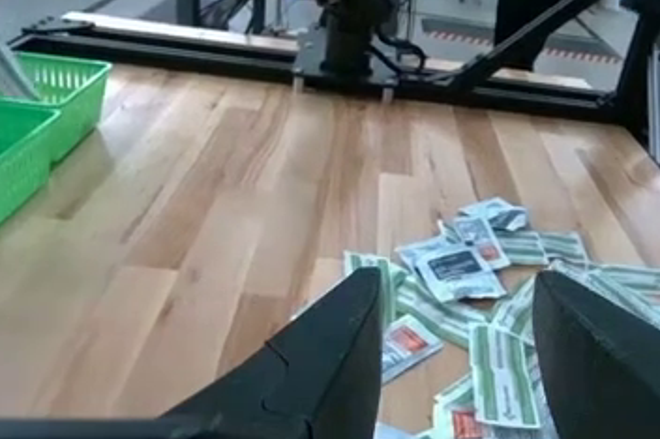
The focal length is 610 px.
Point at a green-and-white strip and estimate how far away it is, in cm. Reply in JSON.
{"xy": [507, 406], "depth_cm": 34.4}
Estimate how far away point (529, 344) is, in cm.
39.2
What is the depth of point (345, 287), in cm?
9.5
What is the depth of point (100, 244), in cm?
42.2
